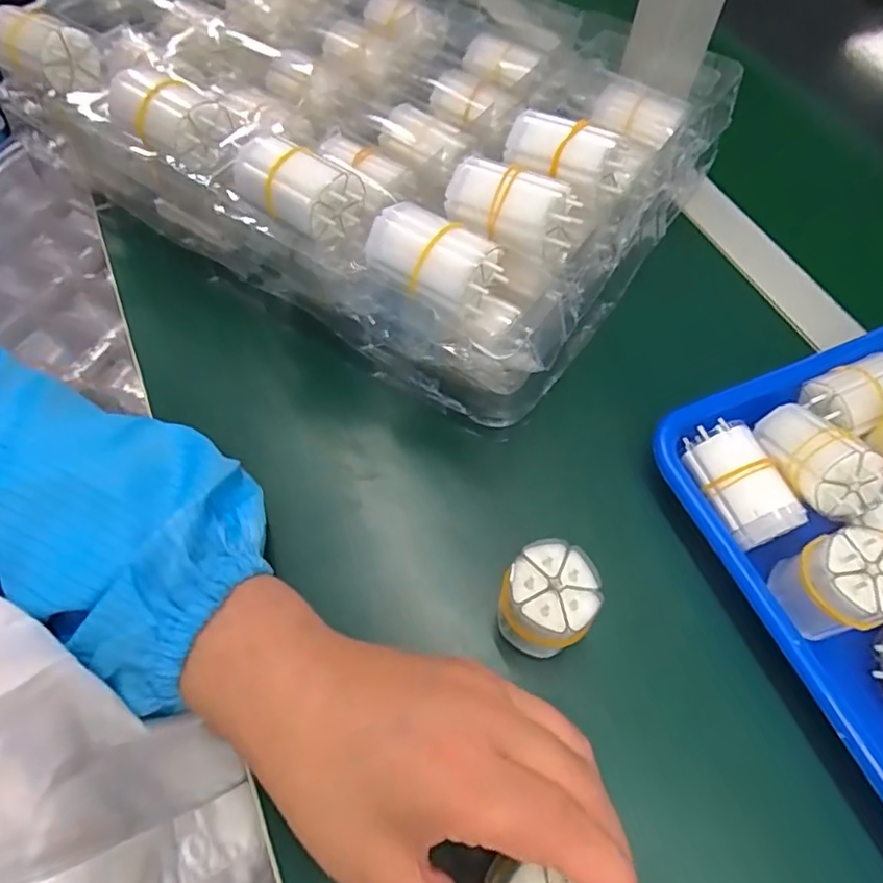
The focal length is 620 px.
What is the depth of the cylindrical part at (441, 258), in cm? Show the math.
Edges: (370, 228), (491, 286)
Real size ≈ 6.3 cm
Apparent size = √((491 − 370)² + (286 − 228)²) = 134 px
Depth = focal length × real size / apparent size = 620 × 6.3 / 134 = 29.1 cm
